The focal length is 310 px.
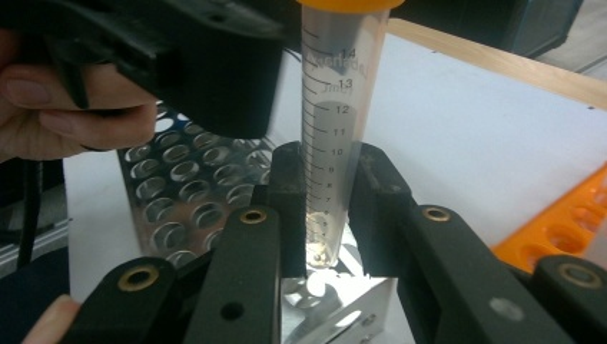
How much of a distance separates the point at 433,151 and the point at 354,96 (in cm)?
25.8

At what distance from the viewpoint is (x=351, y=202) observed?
3.73 inches

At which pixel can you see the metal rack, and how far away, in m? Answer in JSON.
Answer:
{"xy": [186, 194], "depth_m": 0.193}

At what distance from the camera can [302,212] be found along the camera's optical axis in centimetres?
7.8

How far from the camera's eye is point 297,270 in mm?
81

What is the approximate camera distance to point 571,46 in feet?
5.589

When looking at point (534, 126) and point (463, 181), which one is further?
point (534, 126)

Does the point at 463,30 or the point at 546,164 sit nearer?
the point at 546,164

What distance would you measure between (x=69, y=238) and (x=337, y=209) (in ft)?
0.947

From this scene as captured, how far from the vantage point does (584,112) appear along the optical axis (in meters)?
0.314

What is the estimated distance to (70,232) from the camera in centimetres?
28.0

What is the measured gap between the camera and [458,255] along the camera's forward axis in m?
0.060

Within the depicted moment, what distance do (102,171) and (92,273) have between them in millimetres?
132

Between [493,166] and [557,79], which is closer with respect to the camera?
[493,166]

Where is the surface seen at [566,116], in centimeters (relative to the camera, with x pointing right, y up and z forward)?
(26.6, 5.6, 31.3)

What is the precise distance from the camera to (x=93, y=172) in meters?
0.338

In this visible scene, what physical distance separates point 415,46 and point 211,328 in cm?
50.4

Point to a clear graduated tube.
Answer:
[329,135]

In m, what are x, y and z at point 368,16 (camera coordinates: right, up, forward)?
(0.012, 0.029, 0.057)
